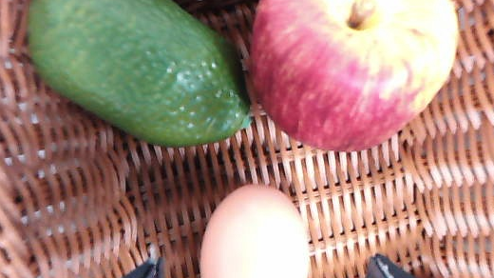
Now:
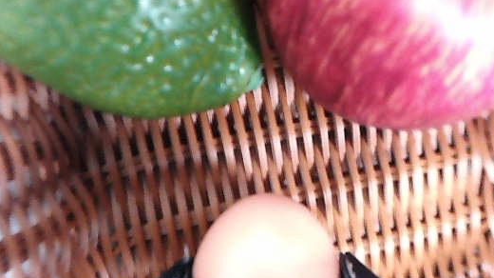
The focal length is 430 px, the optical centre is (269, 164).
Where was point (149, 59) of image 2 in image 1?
[181, 108]
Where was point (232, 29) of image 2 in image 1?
[230, 90]
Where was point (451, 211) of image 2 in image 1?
[394, 215]
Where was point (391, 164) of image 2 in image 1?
[347, 181]
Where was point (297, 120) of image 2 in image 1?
[278, 151]
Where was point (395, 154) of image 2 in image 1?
[350, 174]
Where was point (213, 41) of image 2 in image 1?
[218, 97]
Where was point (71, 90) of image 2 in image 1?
[134, 128]
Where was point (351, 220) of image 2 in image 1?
[321, 224]
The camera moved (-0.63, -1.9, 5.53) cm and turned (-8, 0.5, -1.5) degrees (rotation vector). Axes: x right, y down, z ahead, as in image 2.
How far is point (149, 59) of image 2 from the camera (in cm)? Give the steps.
In image 1: (181, 108)
Lens distortion: small
Corrected for the turn = (181, 108) rotated by (8, -0.5, 1.5) degrees = (177, 43)
Disparity in x = 177 − 149 = 28 px
Pixels from centre = 177 − 269 = -92 px
Depth = (focal length × move right − pixels from centre × move ahead) / disparity = (430 × (-0.63) − (-92) × 5.53) / 28 = (-270.9 − (-508.76)) / 28 = 237.86 / 28 = 8.5 cm
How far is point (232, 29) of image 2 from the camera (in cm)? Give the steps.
In image 1: (230, 90)
Lens distortion: small
Corrected for the turn = (230, 90) rotated by (8, -0.5, 1.5) degrees = (228, 25)
Disparity in x = 228 − 232 = -4 px, too small to triangulate
Estimated depth ≈ 9.7 cm
